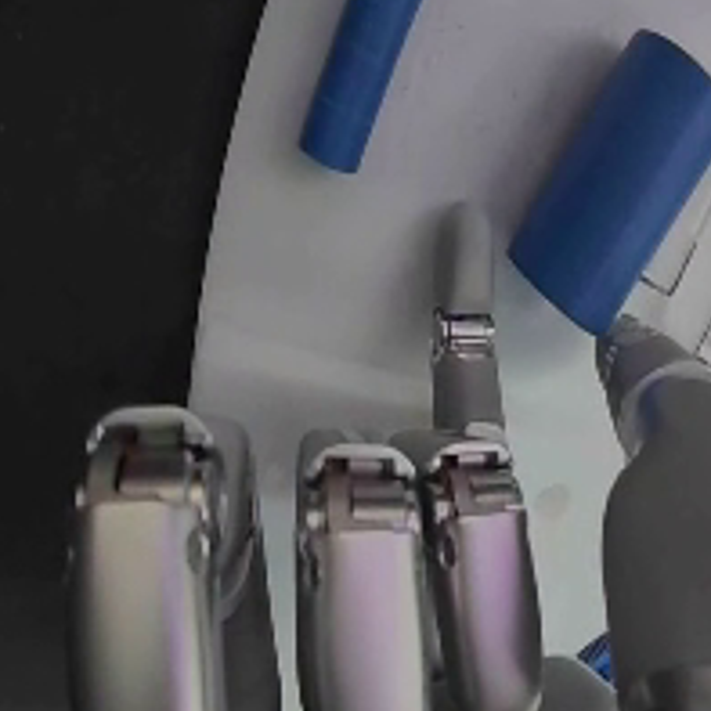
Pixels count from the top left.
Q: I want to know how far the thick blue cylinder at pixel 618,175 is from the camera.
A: 9.9 cm
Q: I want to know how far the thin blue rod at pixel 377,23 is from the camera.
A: 9.2 cm
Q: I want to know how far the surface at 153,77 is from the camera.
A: 11.0 cm
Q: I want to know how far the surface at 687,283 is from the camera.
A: 12.7 cm
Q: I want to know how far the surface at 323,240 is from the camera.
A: 12.6 cm
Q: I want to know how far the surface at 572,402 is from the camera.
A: 15.7 cm
